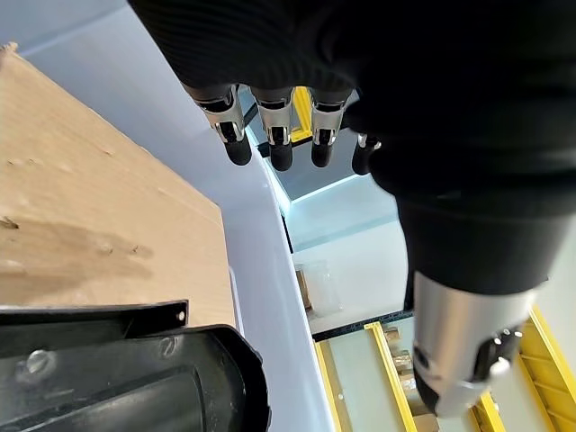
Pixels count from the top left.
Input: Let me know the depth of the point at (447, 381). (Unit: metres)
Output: The camera is 0.075 metres from the point at (447, 381).
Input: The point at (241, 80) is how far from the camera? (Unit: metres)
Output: Estimated at 0.086 metres.
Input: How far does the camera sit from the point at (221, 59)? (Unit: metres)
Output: Estimated at 0.077 metres.
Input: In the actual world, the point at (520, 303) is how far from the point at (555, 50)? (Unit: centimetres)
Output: roughly 4.8 centimetres
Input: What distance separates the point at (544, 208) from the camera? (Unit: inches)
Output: It's about 2.0 inches away.
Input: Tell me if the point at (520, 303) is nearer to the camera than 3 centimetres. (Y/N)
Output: N
